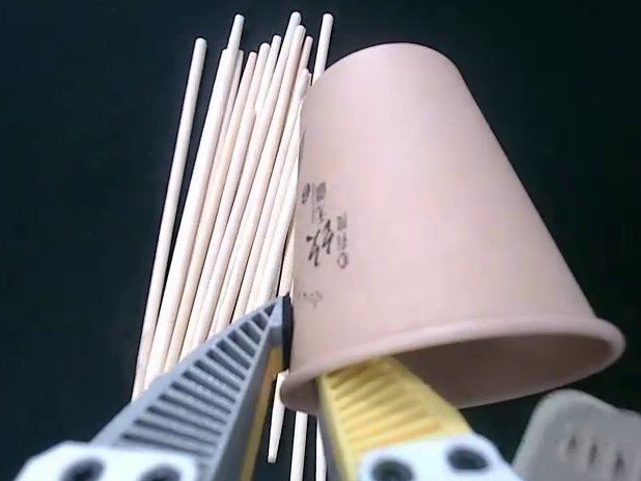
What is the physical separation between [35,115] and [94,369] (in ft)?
0.469

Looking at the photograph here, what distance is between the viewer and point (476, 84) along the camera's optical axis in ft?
0.846

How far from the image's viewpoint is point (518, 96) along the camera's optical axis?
25.6 centimetres

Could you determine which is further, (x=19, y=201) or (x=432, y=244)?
(x=19, y=201)

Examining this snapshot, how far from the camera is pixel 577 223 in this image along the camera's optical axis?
0.244m

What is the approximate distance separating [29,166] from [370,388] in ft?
0.791

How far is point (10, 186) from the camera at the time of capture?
0.827 feet

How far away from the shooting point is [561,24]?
10.37 inches

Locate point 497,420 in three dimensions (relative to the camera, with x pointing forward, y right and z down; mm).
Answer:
(228, 84, 85)

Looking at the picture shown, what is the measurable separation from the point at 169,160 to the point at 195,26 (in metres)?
0.080

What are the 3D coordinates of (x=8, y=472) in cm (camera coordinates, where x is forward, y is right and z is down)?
(22.7, -15.2, 11.3)

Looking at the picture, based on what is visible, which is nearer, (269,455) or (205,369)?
(205,369)

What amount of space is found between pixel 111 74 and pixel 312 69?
0.113 m

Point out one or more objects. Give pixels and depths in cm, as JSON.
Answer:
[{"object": "paper cup", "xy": [426, 220], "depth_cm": 10.2}]

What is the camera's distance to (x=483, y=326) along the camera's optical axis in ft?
0.277

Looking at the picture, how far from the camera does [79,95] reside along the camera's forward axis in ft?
0.855

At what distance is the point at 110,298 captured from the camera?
0.791 ft
